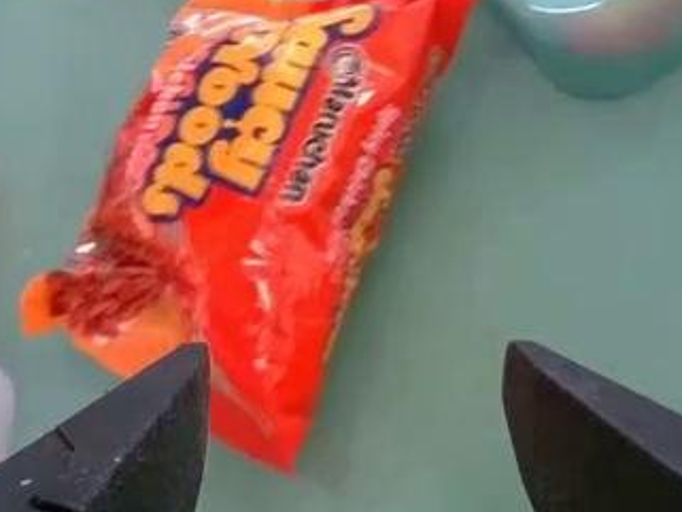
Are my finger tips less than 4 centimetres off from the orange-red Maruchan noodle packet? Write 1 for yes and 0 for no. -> 0
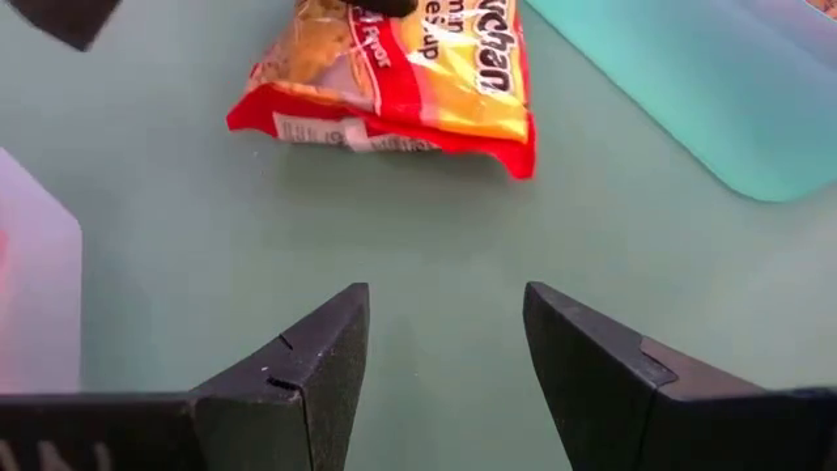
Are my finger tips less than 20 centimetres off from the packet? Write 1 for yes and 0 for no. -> 1
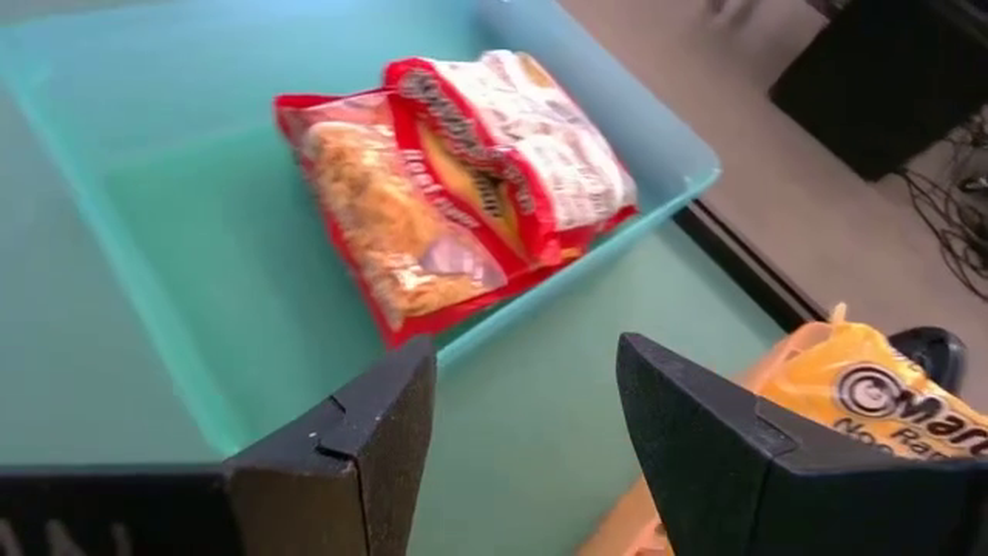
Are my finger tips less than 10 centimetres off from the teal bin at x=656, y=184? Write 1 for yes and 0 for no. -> 0
